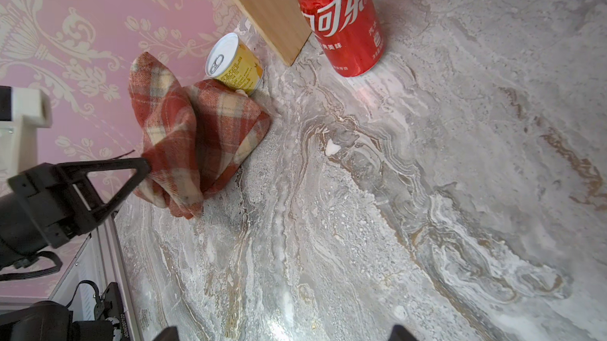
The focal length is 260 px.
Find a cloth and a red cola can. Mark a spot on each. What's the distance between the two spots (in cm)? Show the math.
Cloth: at (205, 126), depth ≈ 39.8 cm
Red cola can: at (337, 7), depth ≈ 24.8 cm
Gap across the image ≈ 18.1 cm
Depth gap = 39.8 - 24.8 = 15.0 cm
Distance = √(gap across the image² + depth gap²) = √(18.1² + 15.0²) = 23.5 cm
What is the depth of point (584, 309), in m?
0.170
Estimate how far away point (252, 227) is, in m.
0.355
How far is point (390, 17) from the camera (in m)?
0.331
